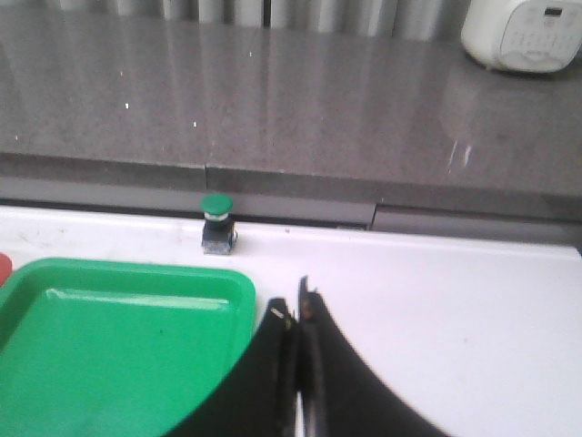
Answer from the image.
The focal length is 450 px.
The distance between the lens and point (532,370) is 466 millimetres.
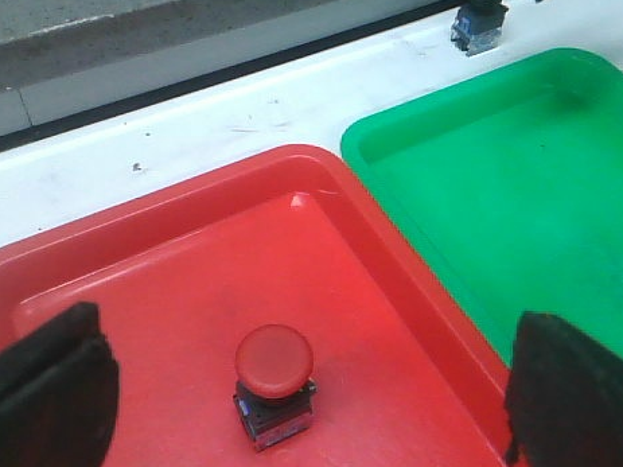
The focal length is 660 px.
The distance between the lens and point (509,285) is 444 millimetres.
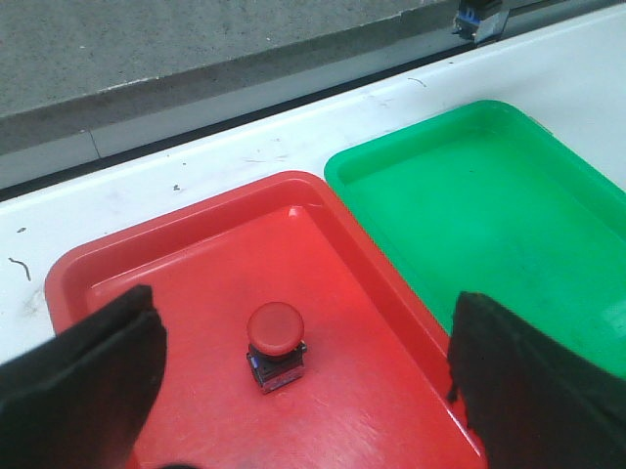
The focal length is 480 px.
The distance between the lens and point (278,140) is 552 millimetres.
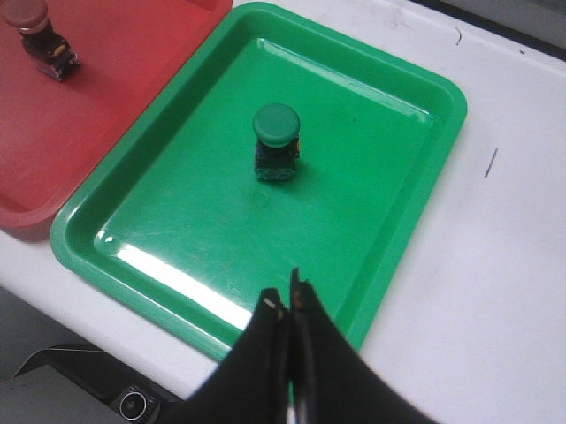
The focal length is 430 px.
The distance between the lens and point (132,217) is 377 millimetres.
